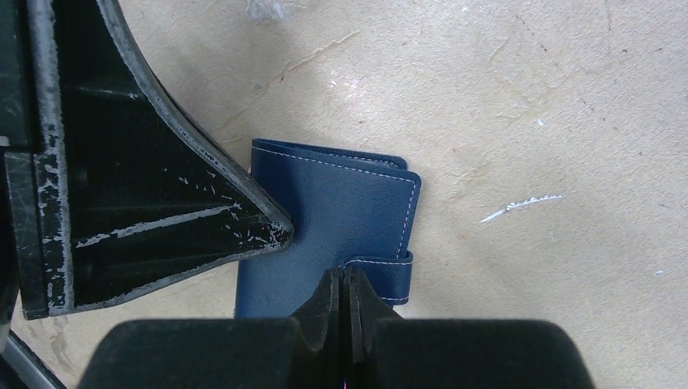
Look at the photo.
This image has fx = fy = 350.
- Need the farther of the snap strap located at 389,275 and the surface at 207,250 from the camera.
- The snap strap located at 389,275.
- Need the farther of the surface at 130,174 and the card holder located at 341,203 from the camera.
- The card holder located at 341,203.
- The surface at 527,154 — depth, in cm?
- 15.3 cm.
